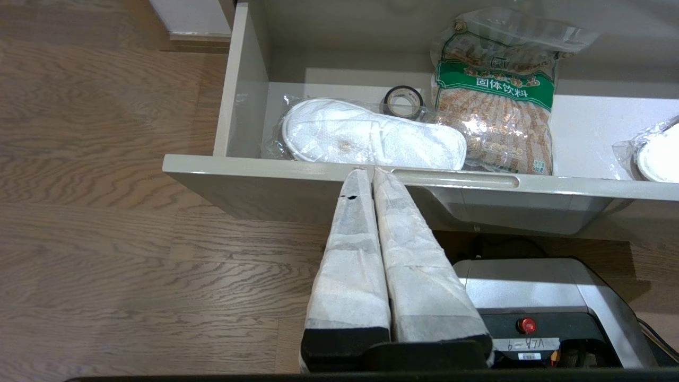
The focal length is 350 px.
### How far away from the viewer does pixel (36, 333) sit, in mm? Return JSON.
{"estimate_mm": 885}

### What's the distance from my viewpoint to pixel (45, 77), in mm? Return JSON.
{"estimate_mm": 1088}

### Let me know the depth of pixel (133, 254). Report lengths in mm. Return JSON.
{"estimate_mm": 931}

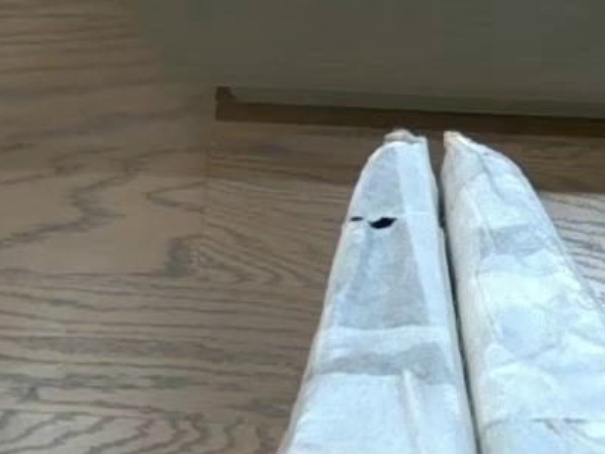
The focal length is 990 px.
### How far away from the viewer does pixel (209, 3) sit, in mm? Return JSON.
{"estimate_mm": 738}

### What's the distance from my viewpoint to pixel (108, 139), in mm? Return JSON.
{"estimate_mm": 1007}

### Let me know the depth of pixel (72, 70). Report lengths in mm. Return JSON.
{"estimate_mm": 1032}

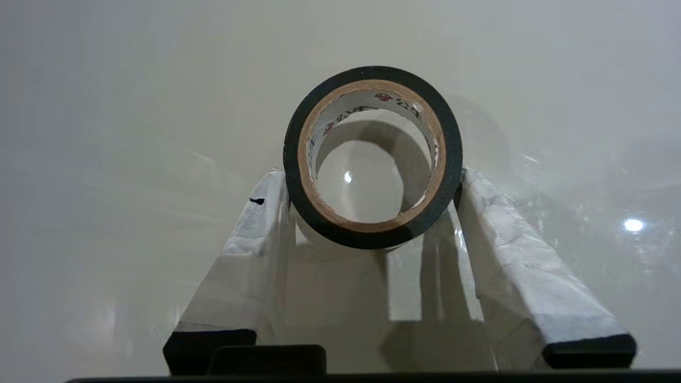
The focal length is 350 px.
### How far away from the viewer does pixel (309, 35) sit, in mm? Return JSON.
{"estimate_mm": 199}

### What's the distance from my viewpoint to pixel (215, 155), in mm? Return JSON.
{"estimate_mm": 193}

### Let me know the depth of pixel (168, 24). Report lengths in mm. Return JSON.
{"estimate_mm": 217}

